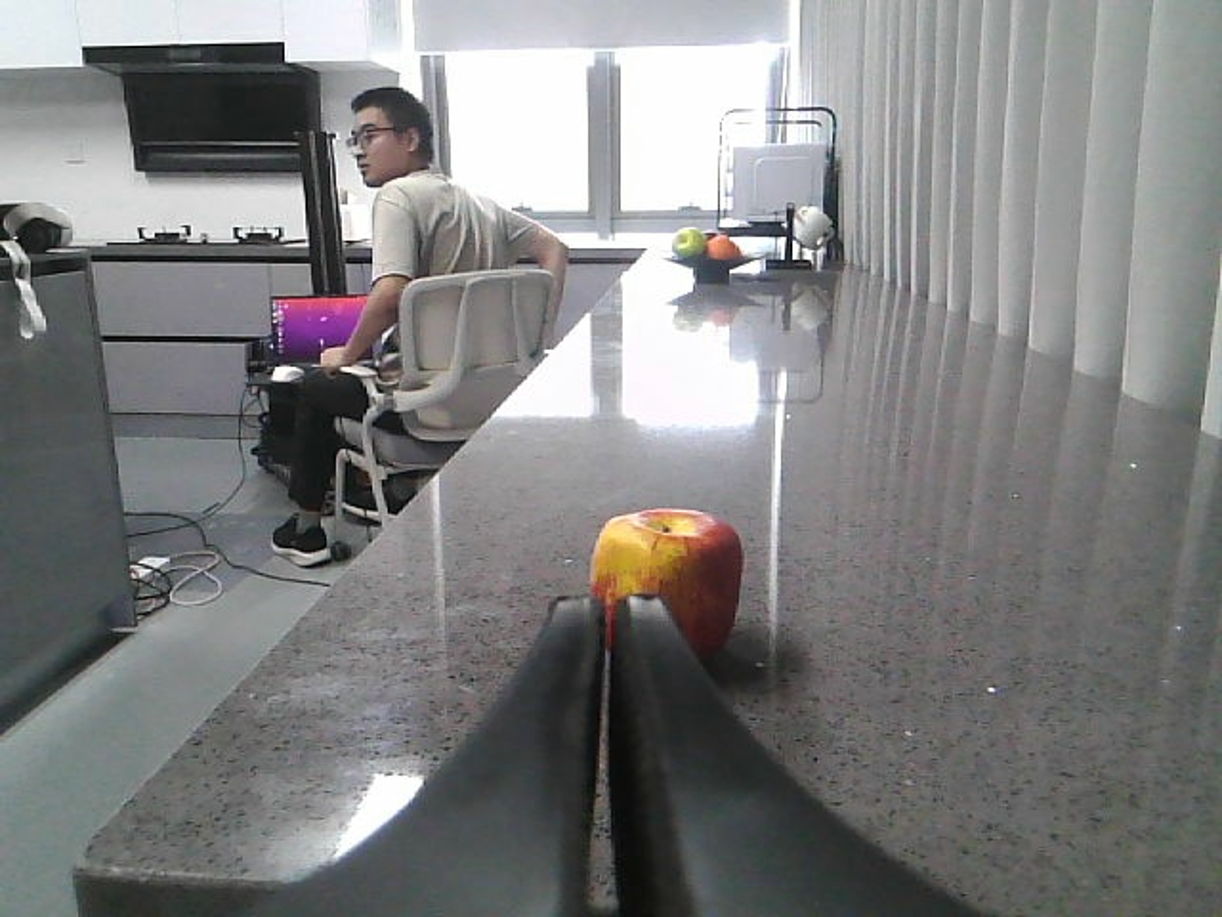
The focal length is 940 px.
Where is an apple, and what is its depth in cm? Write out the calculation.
Location: (667, 579)
Edge pixels: (591, 571), (739, 589)
Size in pixels = √((739 - 591)² + (589 - 571)²) = 149 px
Physical size ≈ 6.6 cm
Distance = focal length · physical size / size in pixels = 940 · 6.6 / 149 = 41.6 cm
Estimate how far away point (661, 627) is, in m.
0.115
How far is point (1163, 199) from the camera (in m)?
0.892
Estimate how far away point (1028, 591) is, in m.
0.509
